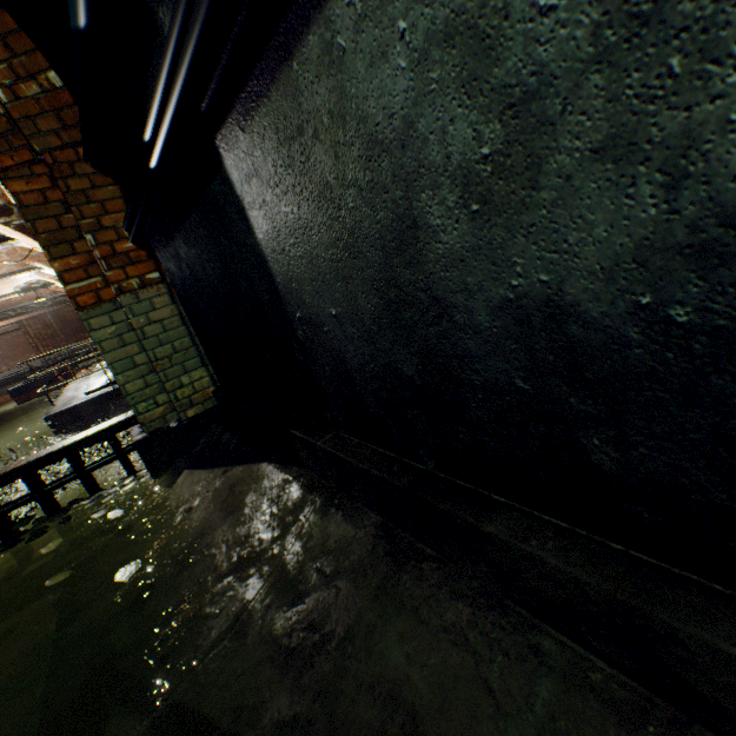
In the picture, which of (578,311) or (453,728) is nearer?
(578,311)

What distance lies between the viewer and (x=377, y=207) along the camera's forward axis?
89 cm

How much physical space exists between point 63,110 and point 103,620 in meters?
3.22

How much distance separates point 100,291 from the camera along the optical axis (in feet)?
9.62

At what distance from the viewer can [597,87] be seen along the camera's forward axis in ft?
1.59

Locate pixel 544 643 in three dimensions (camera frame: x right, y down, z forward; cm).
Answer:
(40, 63, 86)

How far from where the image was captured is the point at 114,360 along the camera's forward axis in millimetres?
3014

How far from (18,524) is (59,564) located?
499 millimetres

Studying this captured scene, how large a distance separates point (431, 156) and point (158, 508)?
2.97m

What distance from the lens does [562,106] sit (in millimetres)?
522

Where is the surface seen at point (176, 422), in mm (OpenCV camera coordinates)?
(-1643, 464, 3216)

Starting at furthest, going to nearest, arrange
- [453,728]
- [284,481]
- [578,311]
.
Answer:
1. [284,481]
2. [453,728]
3. [578,311]

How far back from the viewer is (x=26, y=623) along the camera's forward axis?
2.29m

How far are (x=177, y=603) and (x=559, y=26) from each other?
2.33m

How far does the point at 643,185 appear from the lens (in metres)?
0.49

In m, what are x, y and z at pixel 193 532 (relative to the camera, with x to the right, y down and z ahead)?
(-1.03, 0.97, 2.22)

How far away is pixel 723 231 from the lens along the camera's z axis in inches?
17.8

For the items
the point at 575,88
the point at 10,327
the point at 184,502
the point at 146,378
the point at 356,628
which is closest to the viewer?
the point at 575,88

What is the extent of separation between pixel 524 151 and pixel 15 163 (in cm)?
350

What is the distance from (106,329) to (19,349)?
1791 inches

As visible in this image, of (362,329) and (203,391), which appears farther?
(203,391)

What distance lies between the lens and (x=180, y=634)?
5.29ft

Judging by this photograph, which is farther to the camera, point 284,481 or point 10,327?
point 10,327
